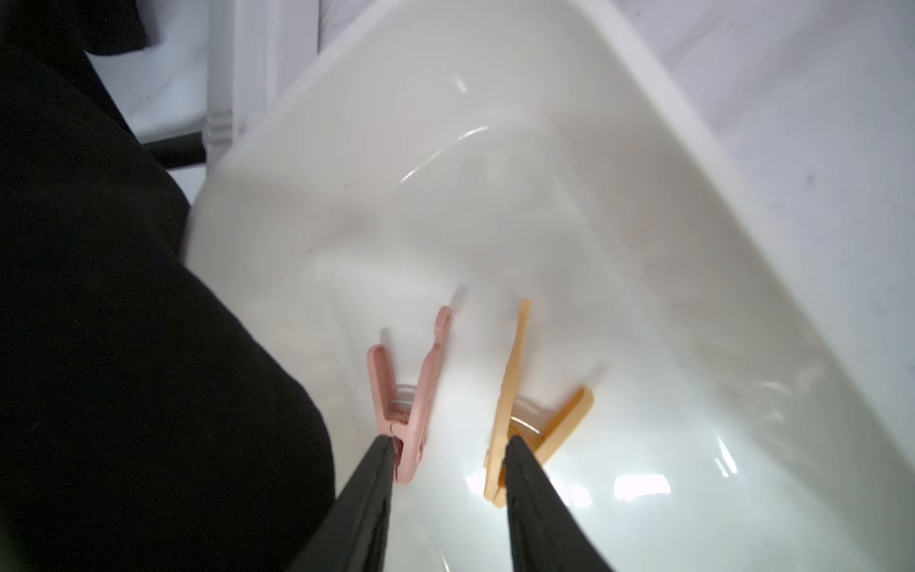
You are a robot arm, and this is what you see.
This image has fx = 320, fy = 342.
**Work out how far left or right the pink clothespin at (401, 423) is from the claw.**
Left: 21 mm

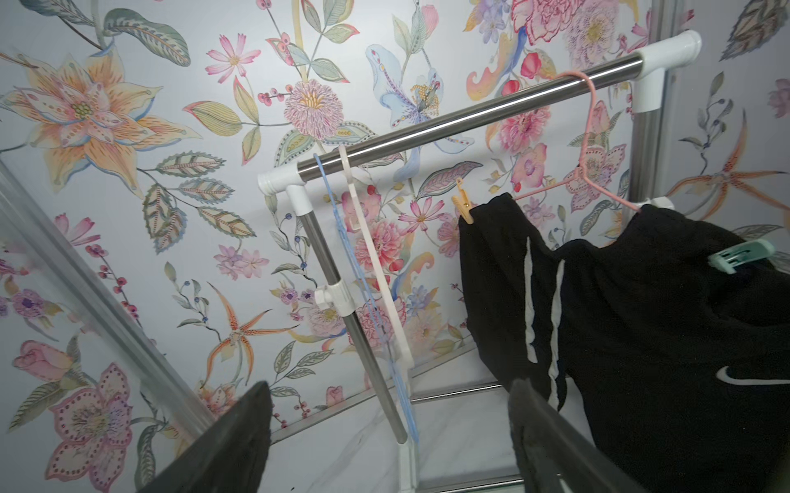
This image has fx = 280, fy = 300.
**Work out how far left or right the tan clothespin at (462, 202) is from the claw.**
Right: 124 mm

